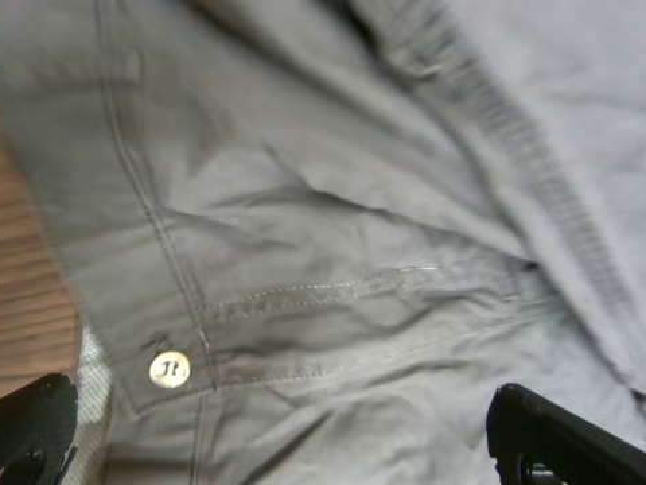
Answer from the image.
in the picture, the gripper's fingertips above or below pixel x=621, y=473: Above.
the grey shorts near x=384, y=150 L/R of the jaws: Right.
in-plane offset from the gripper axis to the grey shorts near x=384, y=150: Right 1.4 inches / up 1.3 inches.
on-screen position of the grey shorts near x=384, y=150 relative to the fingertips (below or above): Above.
